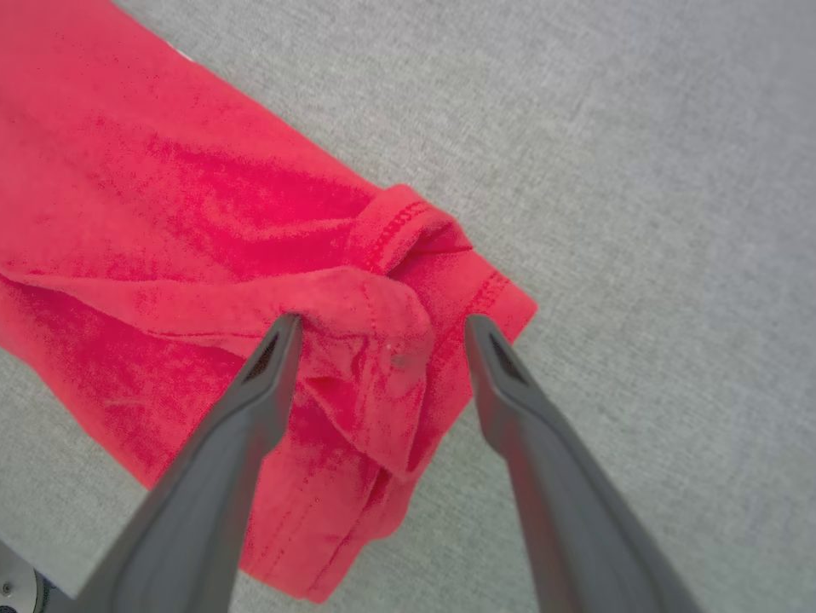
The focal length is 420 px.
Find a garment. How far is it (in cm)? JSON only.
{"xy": [110, 211], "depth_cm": 14.6}
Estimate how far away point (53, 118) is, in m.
0.151
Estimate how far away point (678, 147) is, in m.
0.160
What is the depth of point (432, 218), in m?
0.127
